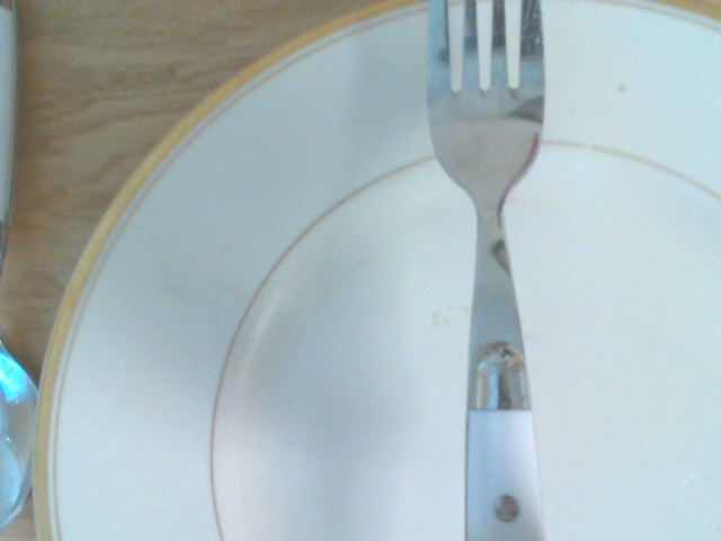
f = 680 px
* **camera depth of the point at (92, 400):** 18.6 cm
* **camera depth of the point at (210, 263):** 19.2 cm
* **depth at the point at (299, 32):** 20.7 cm
